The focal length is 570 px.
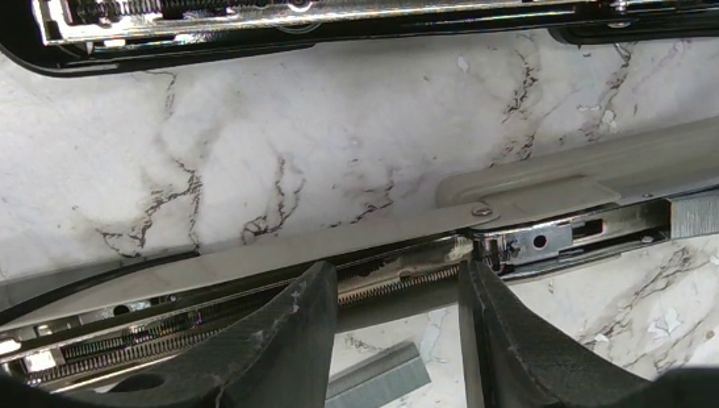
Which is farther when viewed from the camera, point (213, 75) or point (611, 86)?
point (611, 86)

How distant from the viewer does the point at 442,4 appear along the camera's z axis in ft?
0.440

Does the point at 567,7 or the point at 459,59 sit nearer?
the point at 567,7

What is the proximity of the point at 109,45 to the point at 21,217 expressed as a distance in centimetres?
6.2

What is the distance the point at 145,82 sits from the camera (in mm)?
152

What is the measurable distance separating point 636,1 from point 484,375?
105mm

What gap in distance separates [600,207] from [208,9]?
115 mm

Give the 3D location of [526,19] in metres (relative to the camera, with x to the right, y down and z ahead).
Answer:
(0.042, -0.047, 0.140)

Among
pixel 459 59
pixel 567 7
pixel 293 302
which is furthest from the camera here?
pixel 459 59

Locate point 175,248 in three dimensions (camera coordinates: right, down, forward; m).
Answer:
(-0.051, 0.012, 0.168)

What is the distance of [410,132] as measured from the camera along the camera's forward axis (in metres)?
0.169

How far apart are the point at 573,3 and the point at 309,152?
0.082 m

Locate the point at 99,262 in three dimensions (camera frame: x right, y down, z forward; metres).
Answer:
(-0.071, 0.016, 0.166)

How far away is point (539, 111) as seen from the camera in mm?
174

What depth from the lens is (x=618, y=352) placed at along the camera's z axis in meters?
0.214

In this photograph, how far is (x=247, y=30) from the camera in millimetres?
127

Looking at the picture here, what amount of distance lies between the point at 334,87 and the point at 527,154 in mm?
66

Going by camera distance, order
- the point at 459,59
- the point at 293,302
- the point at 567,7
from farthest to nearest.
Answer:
the point at 459,59
the point at 567,7
the point at 293,302

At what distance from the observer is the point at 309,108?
0.531 ft

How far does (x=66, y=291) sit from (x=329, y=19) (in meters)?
0.095

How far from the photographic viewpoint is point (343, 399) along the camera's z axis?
18.9 cm

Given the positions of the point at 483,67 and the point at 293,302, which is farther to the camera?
the point at 483,67

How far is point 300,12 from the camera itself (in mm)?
128
